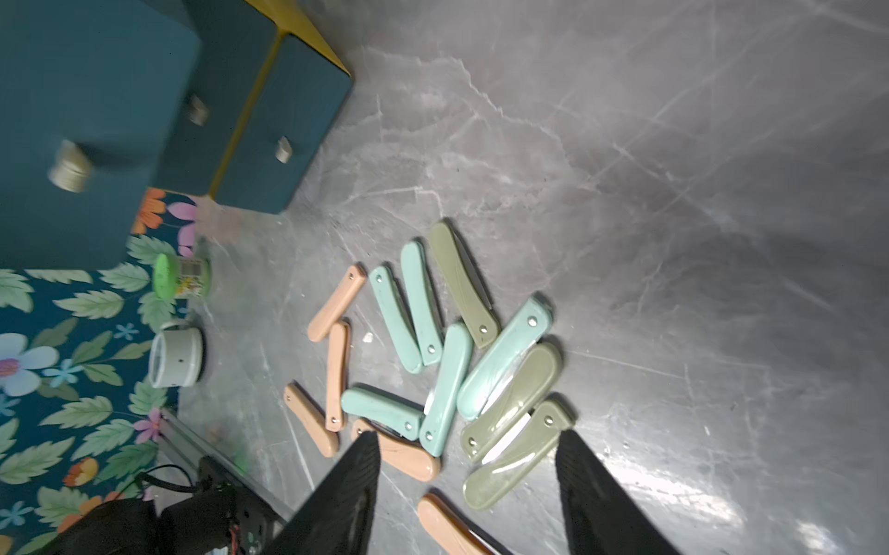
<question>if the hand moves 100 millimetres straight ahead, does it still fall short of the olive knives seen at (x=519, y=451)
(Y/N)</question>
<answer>N</answer>
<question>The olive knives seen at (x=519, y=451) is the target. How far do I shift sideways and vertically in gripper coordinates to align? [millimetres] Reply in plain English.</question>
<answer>The in-plane displacement from the gripper axis to the olive knives seen at (x=519, y=451) amounts to 40 millimetres to the right and 109 millimetres down.</answer>
